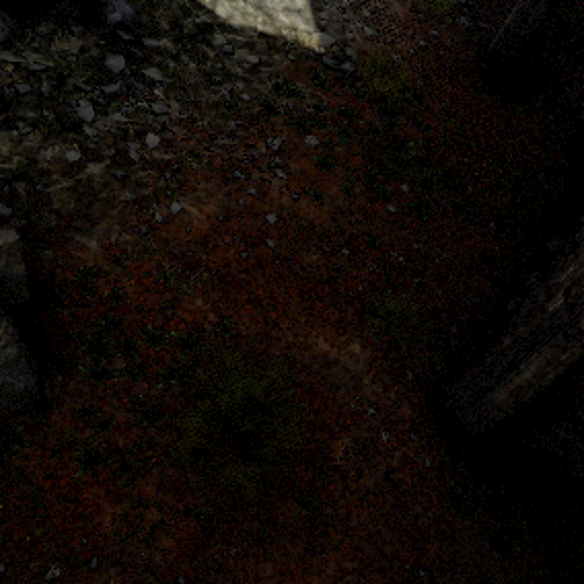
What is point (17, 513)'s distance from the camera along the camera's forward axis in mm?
4748

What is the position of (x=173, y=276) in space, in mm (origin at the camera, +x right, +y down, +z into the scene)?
(-962, -98, 6058)

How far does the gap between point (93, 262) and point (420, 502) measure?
343 cm

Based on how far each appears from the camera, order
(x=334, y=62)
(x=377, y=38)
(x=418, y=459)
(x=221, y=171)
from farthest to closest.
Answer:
(x=377, y=38) → (x=334, y=62) → (x=221, y=171) → (x=418, y=459)

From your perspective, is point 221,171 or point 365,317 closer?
point 365,317

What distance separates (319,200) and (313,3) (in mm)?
3353

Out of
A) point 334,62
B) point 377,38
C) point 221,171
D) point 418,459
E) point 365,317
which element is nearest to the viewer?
point 418,459

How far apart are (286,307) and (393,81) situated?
366 centimetres

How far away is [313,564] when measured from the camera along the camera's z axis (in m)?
4.90

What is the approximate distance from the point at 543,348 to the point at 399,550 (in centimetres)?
200

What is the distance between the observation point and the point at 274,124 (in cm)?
751

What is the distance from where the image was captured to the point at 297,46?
27.5ft

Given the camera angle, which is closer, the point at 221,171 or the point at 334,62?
the point at 221,171

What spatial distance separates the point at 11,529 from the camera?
4681 millimetres

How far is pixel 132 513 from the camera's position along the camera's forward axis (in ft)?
16.0

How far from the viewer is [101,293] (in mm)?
5822

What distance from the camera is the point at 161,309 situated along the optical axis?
5887mm

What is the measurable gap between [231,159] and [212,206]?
0.67m

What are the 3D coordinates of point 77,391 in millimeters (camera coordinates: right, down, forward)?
(-1566, 789, 5331)

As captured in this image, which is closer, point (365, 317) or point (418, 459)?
point (418, 459)

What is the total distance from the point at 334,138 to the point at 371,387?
311cm

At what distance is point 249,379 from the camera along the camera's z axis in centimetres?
541

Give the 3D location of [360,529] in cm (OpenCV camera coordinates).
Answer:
(57, 193, 515)
